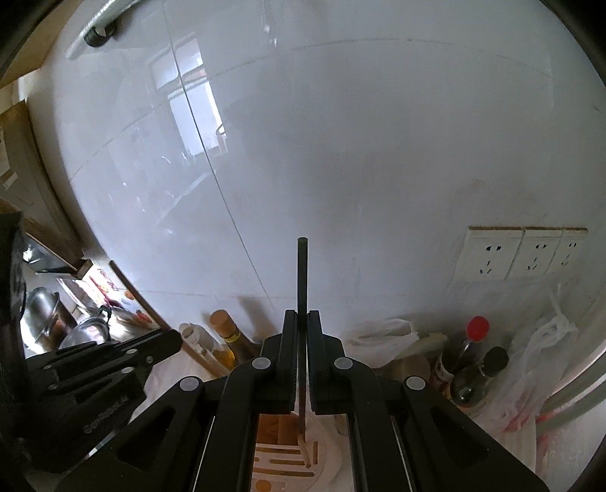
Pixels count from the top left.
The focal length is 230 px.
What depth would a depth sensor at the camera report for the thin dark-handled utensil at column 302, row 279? Estimated at 11.5 cm.
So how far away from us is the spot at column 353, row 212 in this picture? Around 22.2 cm.
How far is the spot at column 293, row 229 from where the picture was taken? 25.1 cm, roughly.
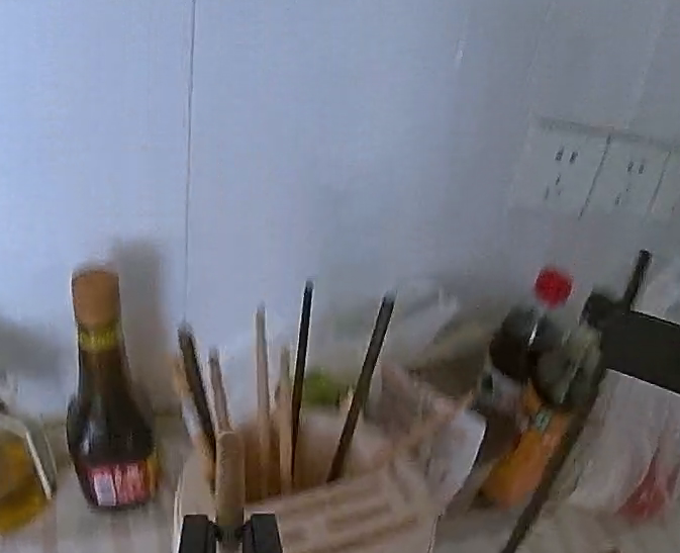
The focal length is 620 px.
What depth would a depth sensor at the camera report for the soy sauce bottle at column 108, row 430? Estimated at 42.6 cm.
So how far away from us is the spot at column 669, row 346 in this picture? Around 16.9 cm.
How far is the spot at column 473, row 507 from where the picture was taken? 56.4 cm, roughly.
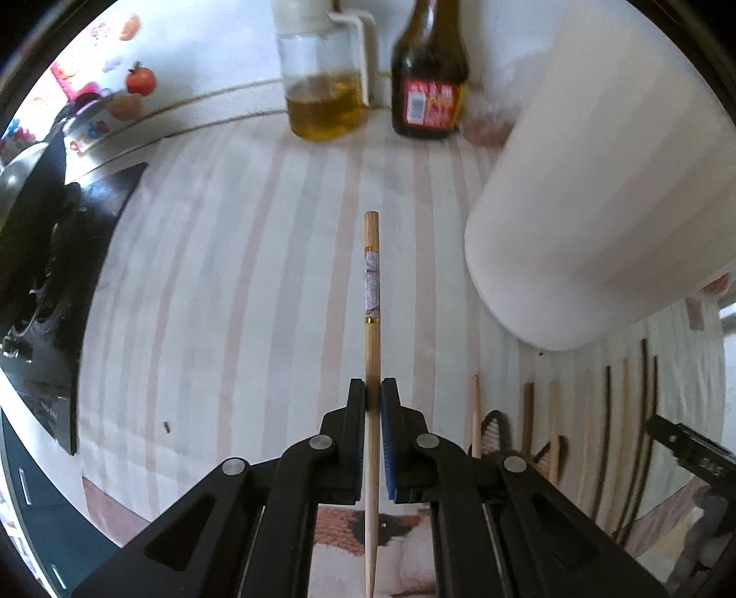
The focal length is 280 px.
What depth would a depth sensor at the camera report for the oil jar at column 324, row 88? Estimated at 20.4 cm.
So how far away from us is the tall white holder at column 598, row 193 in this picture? Around 7.3 cm.
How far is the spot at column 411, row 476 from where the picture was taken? 6.8 cm, roughly.
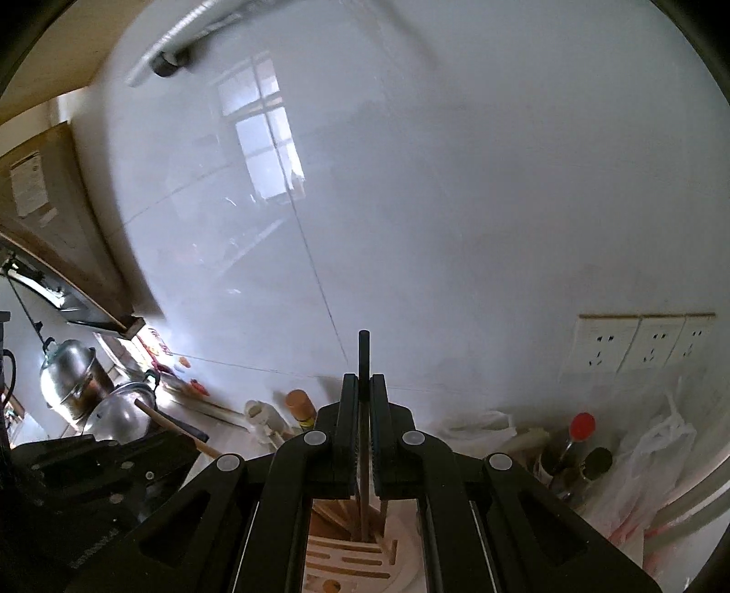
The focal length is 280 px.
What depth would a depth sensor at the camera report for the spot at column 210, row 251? Estimated at 29.4 cm.
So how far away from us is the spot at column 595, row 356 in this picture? Around 23.1 cm.
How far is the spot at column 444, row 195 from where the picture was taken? 19.5 cm, roughly.
